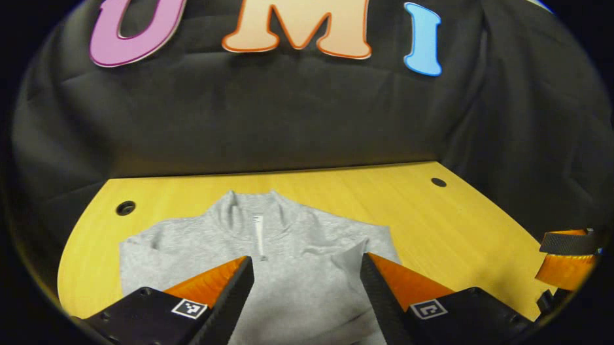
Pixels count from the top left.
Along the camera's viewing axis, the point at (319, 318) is 0.197 meters out.
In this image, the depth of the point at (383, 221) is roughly 0.386 meters.
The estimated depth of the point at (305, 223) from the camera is 0.339 meters.
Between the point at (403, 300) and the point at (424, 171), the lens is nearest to the point at (403, 300).
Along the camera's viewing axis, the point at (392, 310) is 0.071 meters out.
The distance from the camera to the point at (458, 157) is 0.665 meters.
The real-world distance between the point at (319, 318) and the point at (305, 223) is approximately 0.179 meters.
